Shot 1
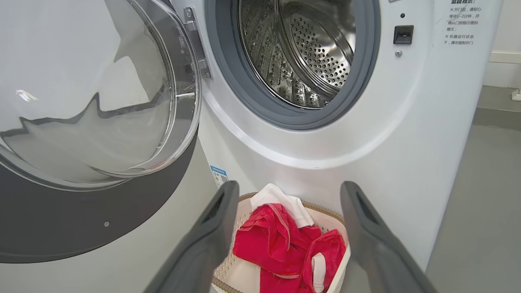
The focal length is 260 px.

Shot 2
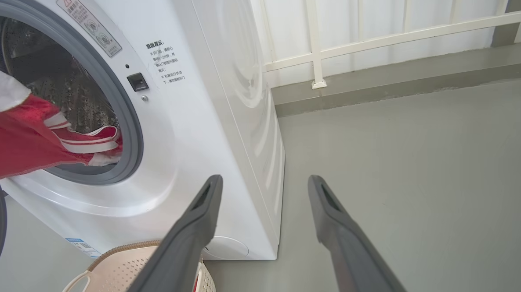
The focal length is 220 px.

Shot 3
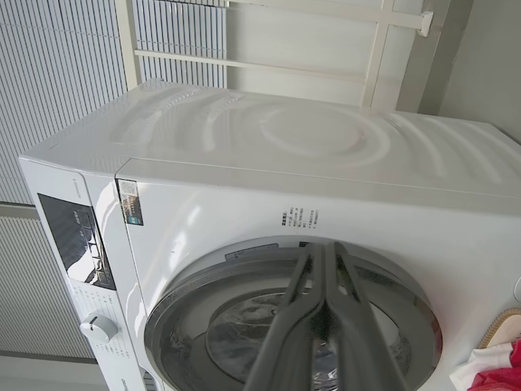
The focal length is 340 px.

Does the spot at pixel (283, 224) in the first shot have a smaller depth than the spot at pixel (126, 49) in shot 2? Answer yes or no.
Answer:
No.
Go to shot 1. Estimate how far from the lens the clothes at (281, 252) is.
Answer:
458 mm.
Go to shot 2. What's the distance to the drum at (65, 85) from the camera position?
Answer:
609 mm.
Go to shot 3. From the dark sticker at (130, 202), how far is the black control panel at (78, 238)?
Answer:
109 mm.
